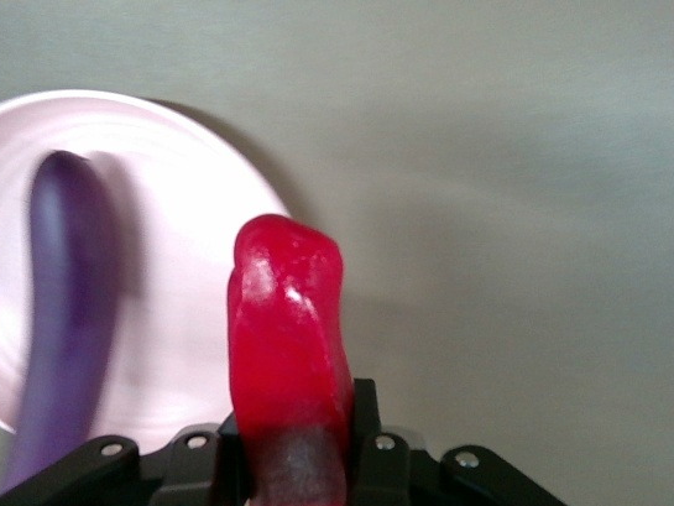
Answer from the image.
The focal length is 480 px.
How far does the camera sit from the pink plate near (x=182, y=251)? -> It's about 238 millimetres away.
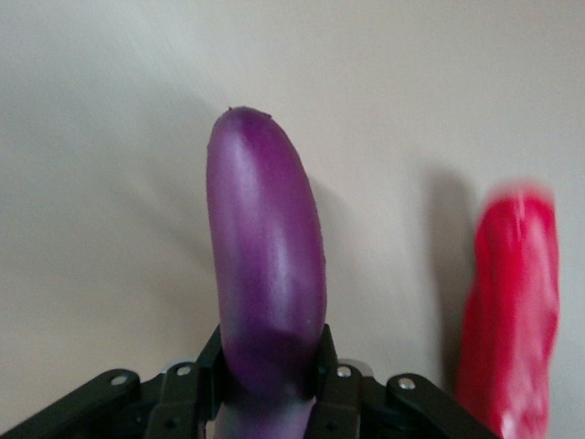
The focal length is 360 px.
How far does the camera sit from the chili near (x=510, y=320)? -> It's about 156 millimetres away.
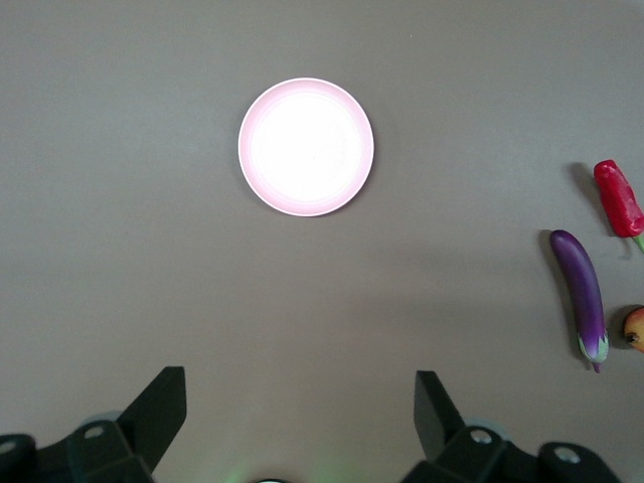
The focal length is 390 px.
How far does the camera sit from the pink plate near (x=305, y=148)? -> It's about 584 millimetres away.
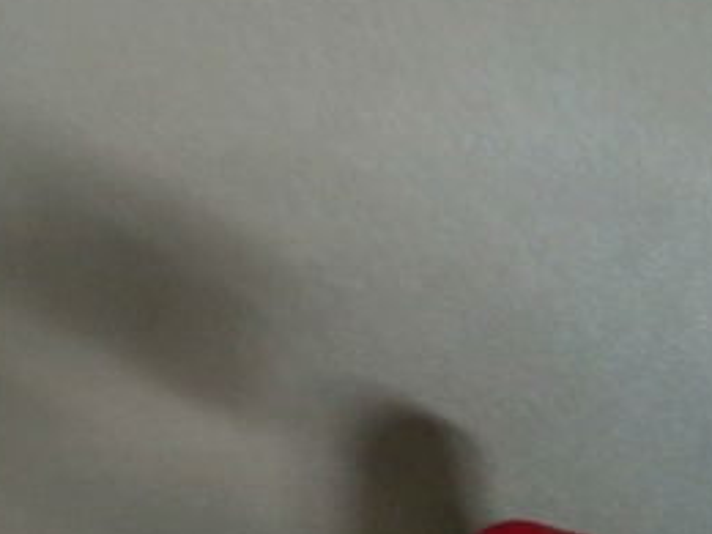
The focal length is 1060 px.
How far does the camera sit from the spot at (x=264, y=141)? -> It's about 194 millimetres away.
